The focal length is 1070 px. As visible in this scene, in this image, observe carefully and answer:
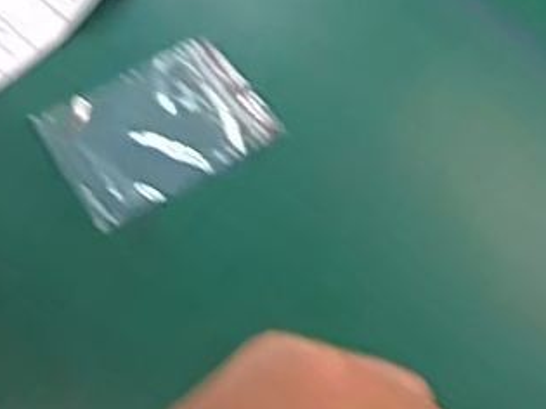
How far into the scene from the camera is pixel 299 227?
0.557 m

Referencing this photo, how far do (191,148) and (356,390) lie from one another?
214 millimetres

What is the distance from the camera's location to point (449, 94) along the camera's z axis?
61.7 centimetres

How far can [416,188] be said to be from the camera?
0.578 metres

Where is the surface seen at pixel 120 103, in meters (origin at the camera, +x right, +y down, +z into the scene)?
(-0.077, -0.051, 0.534)

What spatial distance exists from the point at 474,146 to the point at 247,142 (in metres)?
0.140

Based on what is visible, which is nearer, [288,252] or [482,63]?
[288,252]

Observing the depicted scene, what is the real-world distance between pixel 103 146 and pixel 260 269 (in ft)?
0.330

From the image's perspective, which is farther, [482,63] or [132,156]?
[482,63]

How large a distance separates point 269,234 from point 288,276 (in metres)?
0.024

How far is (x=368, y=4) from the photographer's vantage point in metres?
0.647

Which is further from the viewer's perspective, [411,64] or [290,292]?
[411,64]

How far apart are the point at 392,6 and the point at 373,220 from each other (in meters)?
0.159

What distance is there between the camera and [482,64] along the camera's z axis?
2.086 ft

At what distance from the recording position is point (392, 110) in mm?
606

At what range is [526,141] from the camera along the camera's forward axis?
0.601 metres

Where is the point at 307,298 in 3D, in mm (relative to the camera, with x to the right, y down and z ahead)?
(17, 47, 544)

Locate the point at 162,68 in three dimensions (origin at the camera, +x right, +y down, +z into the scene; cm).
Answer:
(-5.7, -7.0, 54.5)

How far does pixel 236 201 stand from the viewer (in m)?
0.559

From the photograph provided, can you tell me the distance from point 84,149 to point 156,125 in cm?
3.9

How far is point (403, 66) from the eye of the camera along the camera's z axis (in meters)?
0.624
